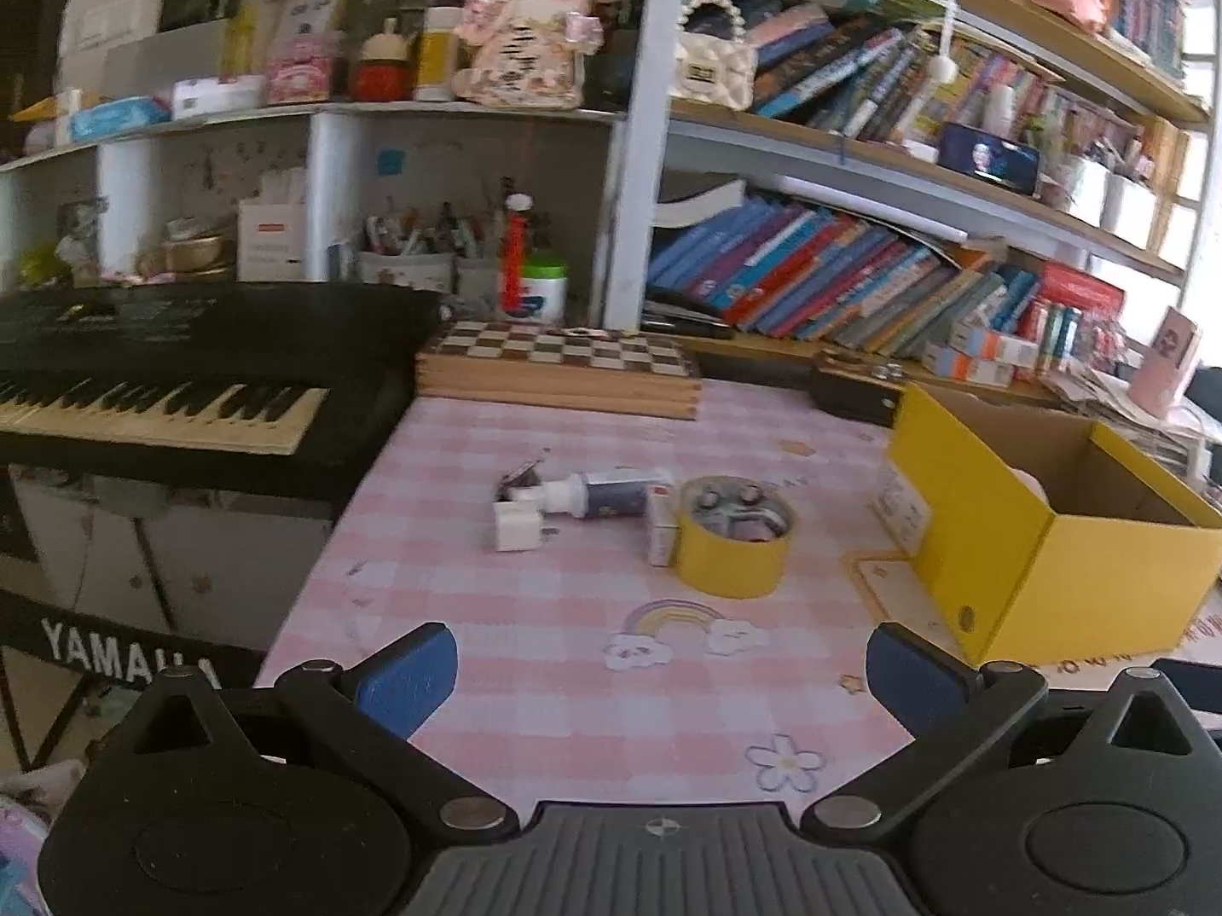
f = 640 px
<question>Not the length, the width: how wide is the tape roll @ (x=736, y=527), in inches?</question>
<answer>roughly 2.8 in</answer>
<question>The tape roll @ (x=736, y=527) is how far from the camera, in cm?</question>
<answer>roughly 40.6 cm</answer>
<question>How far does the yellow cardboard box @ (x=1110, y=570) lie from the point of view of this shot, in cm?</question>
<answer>roughly 33.0 cm</answer>
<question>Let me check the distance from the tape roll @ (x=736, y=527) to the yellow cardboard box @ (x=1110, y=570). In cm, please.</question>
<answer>roughly 25.2 cm</answer>
